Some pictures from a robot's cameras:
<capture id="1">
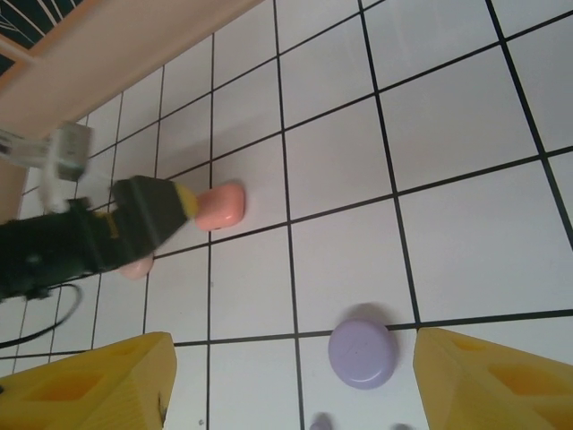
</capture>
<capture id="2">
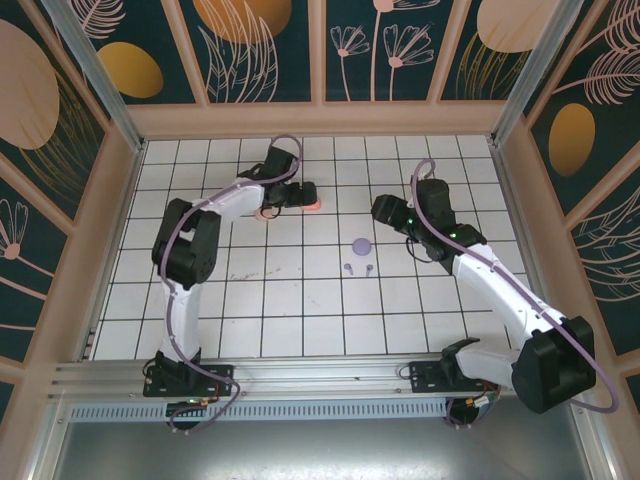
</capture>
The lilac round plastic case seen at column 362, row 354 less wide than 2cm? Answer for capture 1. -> No
